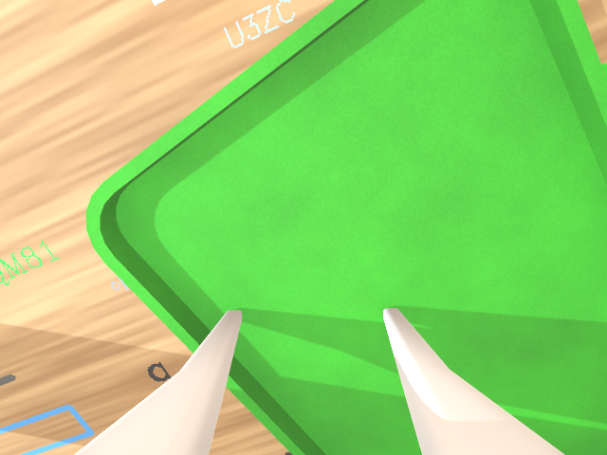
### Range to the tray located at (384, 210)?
122 mm

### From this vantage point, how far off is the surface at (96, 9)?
105 mm

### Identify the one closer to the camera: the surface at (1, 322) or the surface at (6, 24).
The surface at (6, 24)

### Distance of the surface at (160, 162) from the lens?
117 mm

